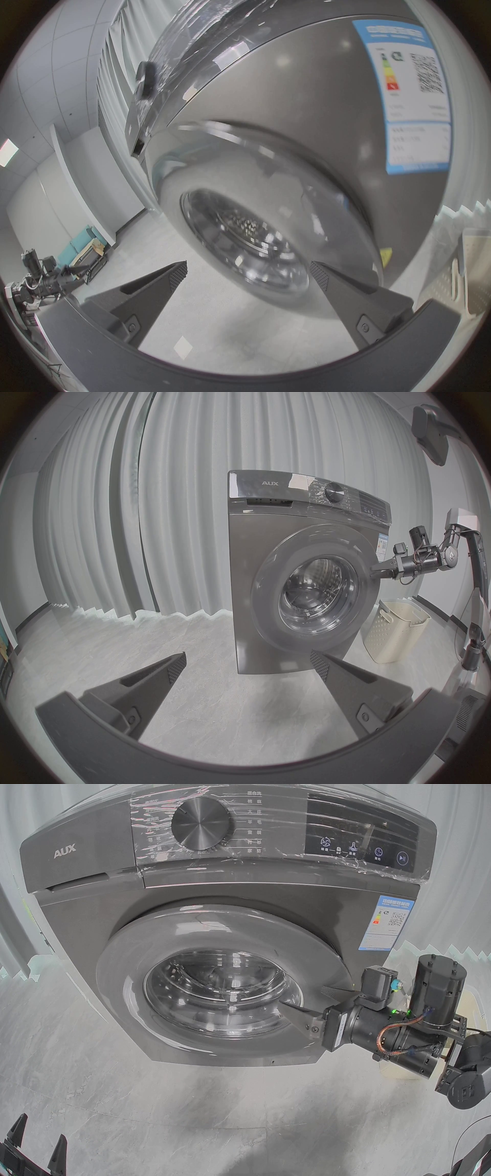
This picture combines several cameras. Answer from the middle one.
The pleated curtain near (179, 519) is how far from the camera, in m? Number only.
0.811
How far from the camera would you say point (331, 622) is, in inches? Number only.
18.8
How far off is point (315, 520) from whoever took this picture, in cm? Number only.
32.1
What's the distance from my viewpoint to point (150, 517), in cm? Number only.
76.4
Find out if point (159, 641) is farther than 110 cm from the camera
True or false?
false
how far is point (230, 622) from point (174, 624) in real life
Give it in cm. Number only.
46.0
